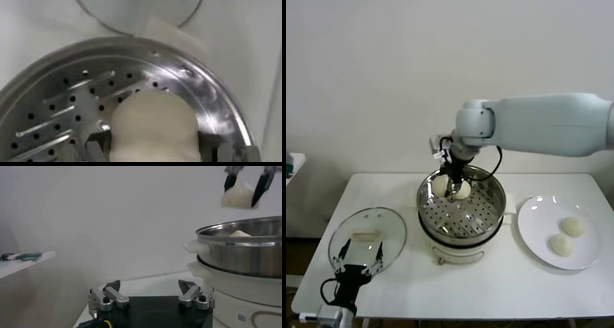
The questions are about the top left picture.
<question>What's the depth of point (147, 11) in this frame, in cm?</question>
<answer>around 51.6 cm</answer>
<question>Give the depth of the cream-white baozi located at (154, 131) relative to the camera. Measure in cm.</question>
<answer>around 20.8 cm</answer>
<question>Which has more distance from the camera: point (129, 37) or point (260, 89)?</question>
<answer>point (260, 89)</answer>
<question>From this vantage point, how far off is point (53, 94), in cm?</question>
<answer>around 32.3 cm</answer>
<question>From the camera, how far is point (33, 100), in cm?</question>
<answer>around 31.3 cm</answer>
